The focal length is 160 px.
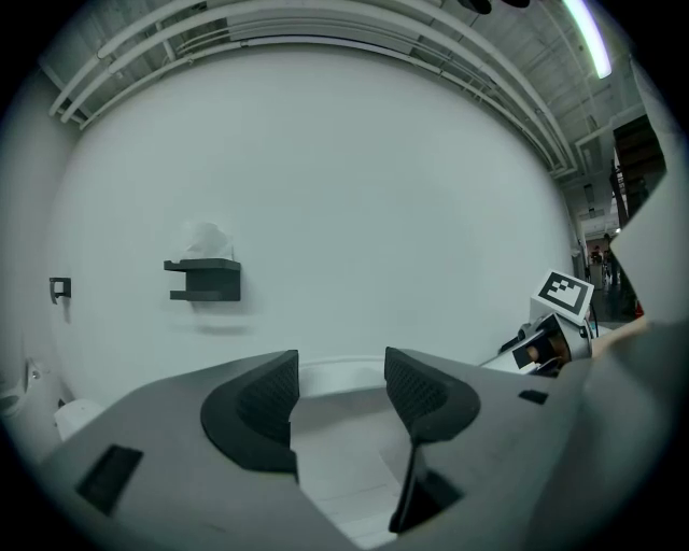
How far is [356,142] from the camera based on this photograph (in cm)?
46.4

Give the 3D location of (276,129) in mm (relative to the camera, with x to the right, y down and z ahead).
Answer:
(-223, -479, 414)

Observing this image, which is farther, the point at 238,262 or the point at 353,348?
the point at 353,348

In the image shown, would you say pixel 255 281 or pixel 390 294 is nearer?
pixel 255 281

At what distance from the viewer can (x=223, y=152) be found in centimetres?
37.6

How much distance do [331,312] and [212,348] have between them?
0.339m

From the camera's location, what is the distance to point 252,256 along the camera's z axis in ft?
1.250

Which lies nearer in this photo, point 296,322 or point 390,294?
point 296,322

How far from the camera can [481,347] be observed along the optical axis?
510 mm

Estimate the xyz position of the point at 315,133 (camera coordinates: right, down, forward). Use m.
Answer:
(-0.090, -0.463, 0.439)

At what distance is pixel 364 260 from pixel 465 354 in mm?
532

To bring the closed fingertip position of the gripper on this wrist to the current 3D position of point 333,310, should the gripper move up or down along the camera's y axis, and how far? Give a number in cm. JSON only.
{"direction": "down", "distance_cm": 4.4}

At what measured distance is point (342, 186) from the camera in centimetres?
44.0

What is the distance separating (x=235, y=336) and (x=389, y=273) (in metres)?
0.447

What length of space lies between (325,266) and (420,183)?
44.3 cm

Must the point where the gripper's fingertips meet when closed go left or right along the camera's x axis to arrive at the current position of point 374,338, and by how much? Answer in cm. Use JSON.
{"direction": "right", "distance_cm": 7.8}

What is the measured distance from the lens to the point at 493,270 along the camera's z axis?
1.796 ft

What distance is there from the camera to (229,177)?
0.378m

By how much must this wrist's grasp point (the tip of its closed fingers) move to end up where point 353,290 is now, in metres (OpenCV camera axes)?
(0.020, -0.008, 0.315)

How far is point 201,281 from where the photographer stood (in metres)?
0.347

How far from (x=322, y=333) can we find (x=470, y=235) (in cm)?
64.3

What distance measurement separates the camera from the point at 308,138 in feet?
1.419

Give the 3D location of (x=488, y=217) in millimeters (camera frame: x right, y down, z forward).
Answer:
(655, -249, 569)

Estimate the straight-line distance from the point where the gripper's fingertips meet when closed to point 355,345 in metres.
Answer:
0.338

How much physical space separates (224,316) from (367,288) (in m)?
0.385
